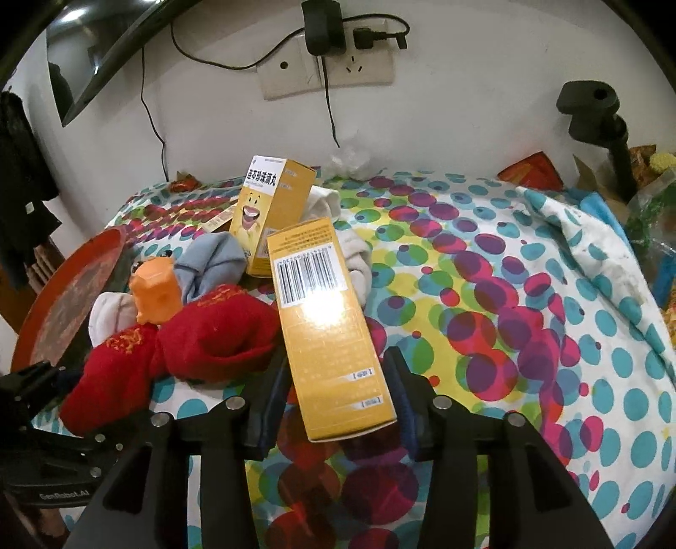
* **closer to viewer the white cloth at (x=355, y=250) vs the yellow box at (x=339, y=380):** yellow box
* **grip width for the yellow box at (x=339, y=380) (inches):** 1
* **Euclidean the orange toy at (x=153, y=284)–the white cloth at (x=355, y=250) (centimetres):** 14
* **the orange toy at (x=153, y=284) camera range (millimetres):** 149
